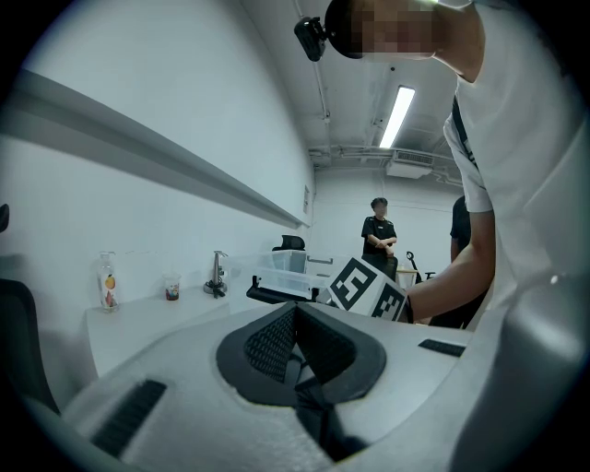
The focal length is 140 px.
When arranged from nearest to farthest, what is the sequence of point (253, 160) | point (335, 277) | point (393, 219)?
point (335, 277) → point (253, 160) → point (393, 219)

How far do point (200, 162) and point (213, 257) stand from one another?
622 millimetres

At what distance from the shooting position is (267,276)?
1.080 feet

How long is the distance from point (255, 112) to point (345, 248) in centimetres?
285.3

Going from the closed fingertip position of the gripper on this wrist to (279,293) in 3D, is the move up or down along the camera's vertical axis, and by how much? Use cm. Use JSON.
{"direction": "down", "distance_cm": 8.5}

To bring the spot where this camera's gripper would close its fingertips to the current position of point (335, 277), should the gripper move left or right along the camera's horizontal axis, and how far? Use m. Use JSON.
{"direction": "right", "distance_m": 0.049}

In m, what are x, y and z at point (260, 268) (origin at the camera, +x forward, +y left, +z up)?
(0.331, 0.082, -0.086)

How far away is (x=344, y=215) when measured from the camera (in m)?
3.043

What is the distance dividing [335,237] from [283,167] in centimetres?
203.4

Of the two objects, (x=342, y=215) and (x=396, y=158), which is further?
(x=342, y=215)

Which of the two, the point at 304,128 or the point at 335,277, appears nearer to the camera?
the point at 335,277

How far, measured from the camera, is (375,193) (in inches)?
112.40

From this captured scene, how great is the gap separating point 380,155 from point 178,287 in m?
3.567

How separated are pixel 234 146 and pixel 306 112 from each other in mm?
1723

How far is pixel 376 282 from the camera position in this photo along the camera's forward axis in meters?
0.122

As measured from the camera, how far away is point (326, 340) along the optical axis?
0.070 m

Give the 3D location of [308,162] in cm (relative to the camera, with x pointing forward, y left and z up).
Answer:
(266.0, -30.1, 145.8)

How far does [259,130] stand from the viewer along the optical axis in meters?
1.025

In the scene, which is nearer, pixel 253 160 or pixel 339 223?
pixel 253 160

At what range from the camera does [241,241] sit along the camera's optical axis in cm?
118.5

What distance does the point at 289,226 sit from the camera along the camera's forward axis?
2348mm

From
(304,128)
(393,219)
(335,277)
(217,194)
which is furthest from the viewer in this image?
(393,219)

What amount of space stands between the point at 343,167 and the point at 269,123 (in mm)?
2443

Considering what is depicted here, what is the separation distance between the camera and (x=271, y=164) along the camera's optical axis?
128.3 cm

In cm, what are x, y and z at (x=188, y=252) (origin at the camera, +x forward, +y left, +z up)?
(71.1, 62.5, -10.9)

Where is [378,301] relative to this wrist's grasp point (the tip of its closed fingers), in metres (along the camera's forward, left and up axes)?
(0.004, -0.074, -0.012)

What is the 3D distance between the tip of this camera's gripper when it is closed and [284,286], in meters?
0.224
